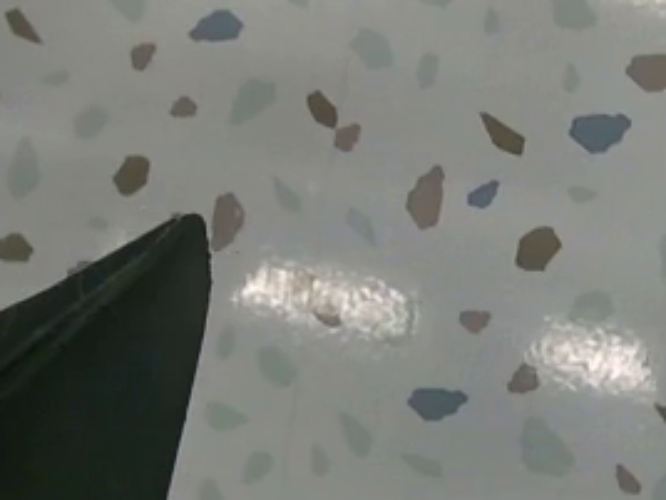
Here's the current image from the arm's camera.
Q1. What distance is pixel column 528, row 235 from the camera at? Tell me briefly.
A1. It's about 0.308m away.

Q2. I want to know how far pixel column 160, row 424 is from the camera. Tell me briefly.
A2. It's roughly 0.134m from the lens.

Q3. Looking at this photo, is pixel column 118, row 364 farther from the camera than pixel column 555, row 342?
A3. No

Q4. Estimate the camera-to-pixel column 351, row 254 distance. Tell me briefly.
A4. Its depth is about 0.330m.

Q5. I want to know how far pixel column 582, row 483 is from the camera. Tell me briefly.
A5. Its depth is about 0.312m.

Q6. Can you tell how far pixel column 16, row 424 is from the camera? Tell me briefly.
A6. It's roughly 0.094m from the lens.

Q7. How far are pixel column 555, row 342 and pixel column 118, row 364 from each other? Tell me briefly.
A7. Somewhere around 0.214m.

